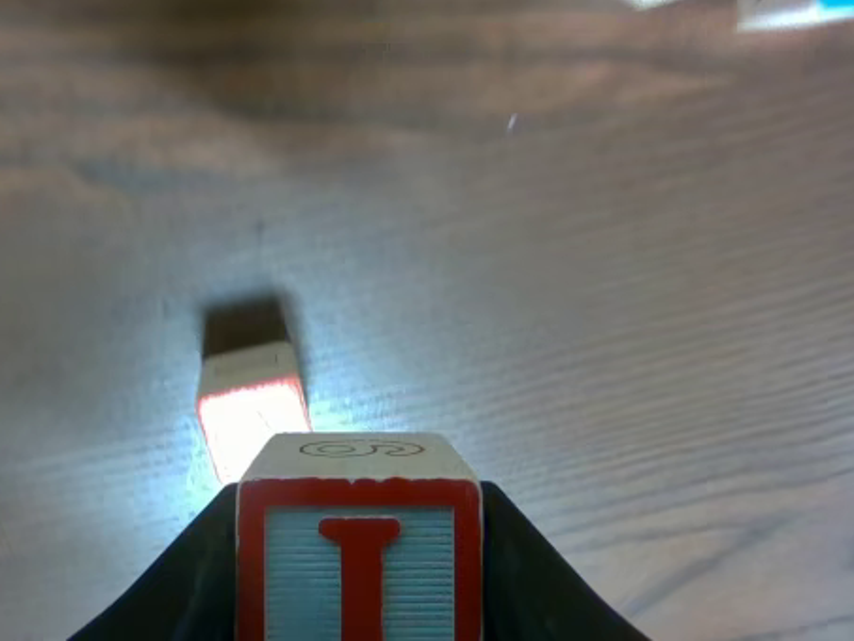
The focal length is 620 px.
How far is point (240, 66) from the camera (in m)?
0.174
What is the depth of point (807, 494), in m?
0.255
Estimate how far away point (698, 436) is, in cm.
23.7
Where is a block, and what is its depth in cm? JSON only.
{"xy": [359, 502], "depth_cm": 7.3}
